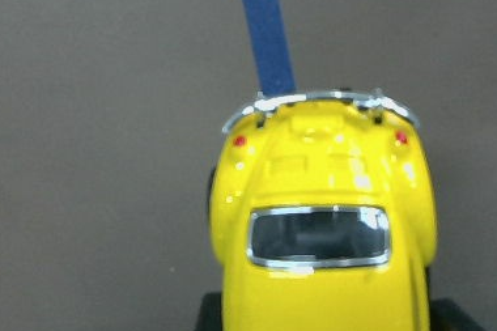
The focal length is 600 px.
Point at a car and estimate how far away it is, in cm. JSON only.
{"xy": [323, 224], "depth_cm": 11.2}
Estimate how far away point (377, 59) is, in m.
0.173
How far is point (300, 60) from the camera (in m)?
0.175
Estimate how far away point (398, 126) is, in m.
0.127
